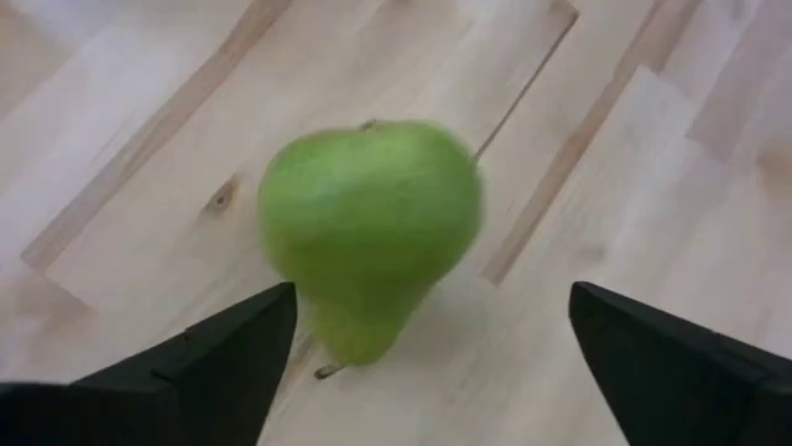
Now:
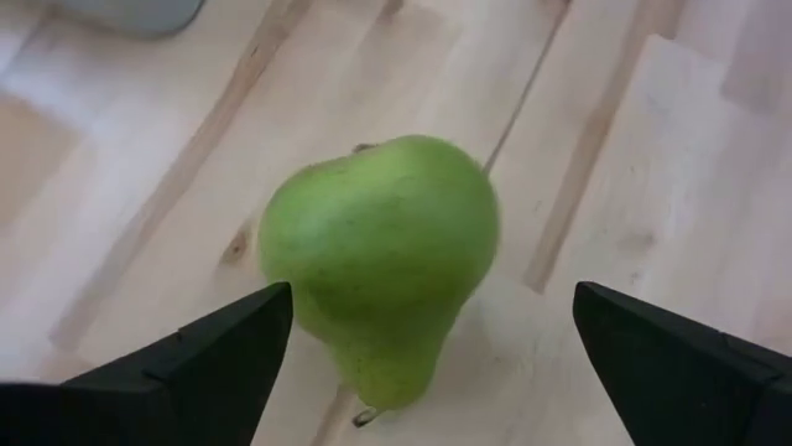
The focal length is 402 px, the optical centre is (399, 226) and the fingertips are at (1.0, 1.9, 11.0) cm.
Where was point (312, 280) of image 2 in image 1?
[306, 244]
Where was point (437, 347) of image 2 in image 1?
[401, 320]
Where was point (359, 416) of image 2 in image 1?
[321, 370]
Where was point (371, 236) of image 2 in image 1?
[371, 211]
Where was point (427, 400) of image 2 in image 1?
[386, 362]
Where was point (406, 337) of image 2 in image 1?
[378, 309]
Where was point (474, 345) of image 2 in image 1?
[431, 321]
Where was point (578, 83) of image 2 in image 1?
[569, 98]
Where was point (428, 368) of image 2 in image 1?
[392, 336]
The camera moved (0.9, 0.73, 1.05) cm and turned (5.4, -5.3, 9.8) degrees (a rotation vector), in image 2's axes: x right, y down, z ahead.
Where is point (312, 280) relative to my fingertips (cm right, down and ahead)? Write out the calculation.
Match in image 1: (306, 244)
Lens distortion: small
With the camera's turn undone = (306, 244) rotated by (-5.4, 5.3, -9.8) degrees = (351, 294)
Parallax in x = 351 - 312 = 39 px
Pixels from centre = 351 - 399 = -48 px
Depth = (focal length × move right - pixels from centre × move ahead) / parallax = (402 × 0.9 - (-48) × 1.05) / 39 = (361.8 - (-50.4)) / 39 = 412.2 / 39 = 10.6 cm
Right of the camera = (x - centre x) × depth / focal length = (312 - 399) × 10.6 / 402 = -2.3 cm
Down from the camera = (y - centre y) × depth / focal length = (280 - 226) × 10.6 / 402 = 1.4 cm
From the fingertips = (right, down, depth) - fingertips = (-2.3, 1.4, 10.6) - (1.0, 1.9, 11.0) = (-3.3, -0.5, -0.4) cm
Would closing now pinch that exact spot? maybe
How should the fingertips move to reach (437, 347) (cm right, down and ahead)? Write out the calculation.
Match in image 1: (401, 320)
Lens distortion: small
With the camera's turn undone = (401, 320) rotated by (-5.4, 5.3, -9.8) degrees = (459, 357)
Parallax in x = 459 - 437 = 22 px
Pixels from centre = 459 - 399 = 60 px
Depth = (focal length × move right - pixels from centre × move ahead) / parallax = (402 × 0.9 - 60 × 1.05) / 22 = (361.8 - 63) / 22 = 298.8 / 22 = 13.6 cm
Right of the camera = (x - centre x) × depth / focal length = (437 - 399) × 13.6 / 402 = 1.3 cm
Down from the camera = (y - centre y) × depth / focal length = (347 - 226) × 13.6 / 402 = 4.1 cm
From the fingertips = (right, down, depth) - fingertips = (1.3, 4.1, 13.6) - (1.0, 1.9, 11.0) = (0.3, 2.2, 2.6) cm
Would closing now pinch that exact spot? no
